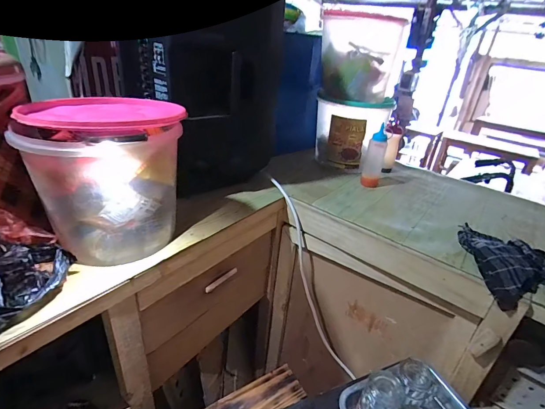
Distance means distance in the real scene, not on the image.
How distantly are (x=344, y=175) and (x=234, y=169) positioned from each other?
0.40m

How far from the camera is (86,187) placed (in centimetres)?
49.1

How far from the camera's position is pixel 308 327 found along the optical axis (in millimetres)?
978

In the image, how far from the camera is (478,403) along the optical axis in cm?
74.2

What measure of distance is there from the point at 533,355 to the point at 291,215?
2.309ft

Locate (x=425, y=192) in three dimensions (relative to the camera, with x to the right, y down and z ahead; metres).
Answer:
(0.478, -0.037, 0.953)

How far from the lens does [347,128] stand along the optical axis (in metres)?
0.98

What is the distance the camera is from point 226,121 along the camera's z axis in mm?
783

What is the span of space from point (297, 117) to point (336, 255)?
60.1cm

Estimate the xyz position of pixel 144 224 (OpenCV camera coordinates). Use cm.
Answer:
(-22.8, 3.6, 56.6)

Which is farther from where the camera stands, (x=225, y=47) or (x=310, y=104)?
(x=310, y=104)

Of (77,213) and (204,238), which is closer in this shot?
(77,213)

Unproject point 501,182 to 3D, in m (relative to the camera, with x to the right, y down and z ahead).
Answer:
(0.852, -0.081, 1.126)

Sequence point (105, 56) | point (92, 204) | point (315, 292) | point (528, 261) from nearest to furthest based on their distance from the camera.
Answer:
point (92, 204) < point (528, 261) < point (315, 292) < point (105, 56)

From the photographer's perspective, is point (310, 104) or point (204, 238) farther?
point (310, 104)

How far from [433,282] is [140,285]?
604 mm

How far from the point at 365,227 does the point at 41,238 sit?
2.155 feet

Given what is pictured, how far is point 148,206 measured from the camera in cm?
55.5

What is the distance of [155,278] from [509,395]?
0.84 meters

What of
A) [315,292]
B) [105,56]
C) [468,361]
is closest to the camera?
[468,361]

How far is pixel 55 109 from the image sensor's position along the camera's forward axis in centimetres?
55.0

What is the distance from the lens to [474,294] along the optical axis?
62.9 centimetres

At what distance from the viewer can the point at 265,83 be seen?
2.605 ft
